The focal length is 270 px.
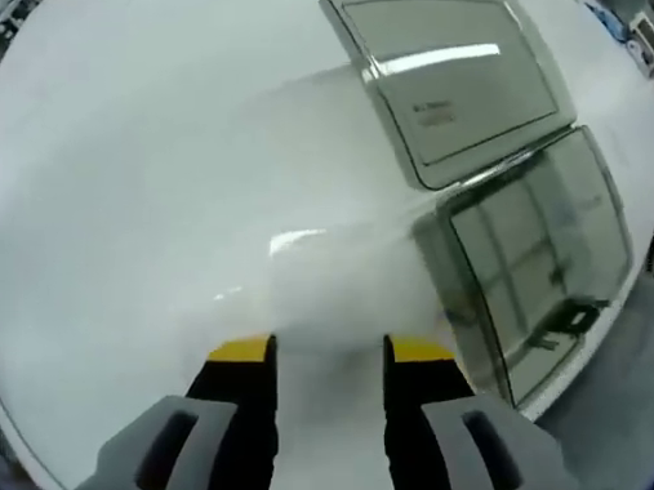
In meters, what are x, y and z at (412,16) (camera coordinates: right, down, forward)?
(0.047, -0.120, 0.103)

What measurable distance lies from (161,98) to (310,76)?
0.111 metres

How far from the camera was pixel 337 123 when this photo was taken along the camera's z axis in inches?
6.14

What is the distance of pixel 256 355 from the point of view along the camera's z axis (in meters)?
0.092

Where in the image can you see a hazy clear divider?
(338, 285)

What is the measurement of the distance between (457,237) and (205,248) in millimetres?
128

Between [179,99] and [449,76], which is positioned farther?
[179,99]

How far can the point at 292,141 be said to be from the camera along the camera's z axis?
6.03 inches

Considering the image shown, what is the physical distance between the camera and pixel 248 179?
0.149 meters

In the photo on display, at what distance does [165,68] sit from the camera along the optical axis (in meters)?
0.156

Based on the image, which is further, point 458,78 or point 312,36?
point 312,36

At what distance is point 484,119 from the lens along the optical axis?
11.9 centimetres

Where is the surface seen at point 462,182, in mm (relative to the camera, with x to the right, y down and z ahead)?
(60, -26, 108)

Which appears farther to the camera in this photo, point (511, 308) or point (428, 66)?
point (511, 308)

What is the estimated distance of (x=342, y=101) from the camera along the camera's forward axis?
158 mm

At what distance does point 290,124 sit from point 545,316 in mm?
222

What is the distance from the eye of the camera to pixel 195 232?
0.144 metres

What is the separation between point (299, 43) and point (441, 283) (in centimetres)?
19.3

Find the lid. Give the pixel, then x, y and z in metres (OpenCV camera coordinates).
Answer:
(454, 68), at (0.070, -0.093, 0.113)
